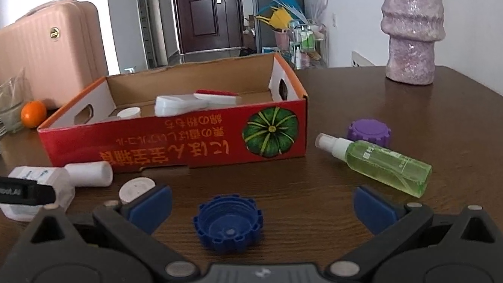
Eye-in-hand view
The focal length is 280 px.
distance camera the vase
Measure in m. Tell me briefly.
0.450 m.
how wide the blue cap is, in m? Tell me briefly.
0.054 m wide.
